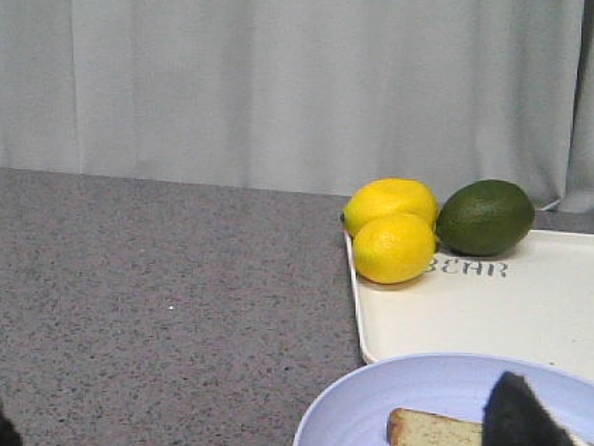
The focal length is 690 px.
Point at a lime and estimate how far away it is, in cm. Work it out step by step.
Position in the image: (486, 218)
Opposite edges: (467, 185), (501, 252)
Apparent span = √((501 - 467)² + (252 - 185)²) = 75 px
True span ≈ 6.6 cm
Distance from the camera = focal length × true span / apparent span = 690 × 6.6 / 75 = 60.7 cm
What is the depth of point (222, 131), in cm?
73.4
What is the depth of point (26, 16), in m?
0.68
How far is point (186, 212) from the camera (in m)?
0.69
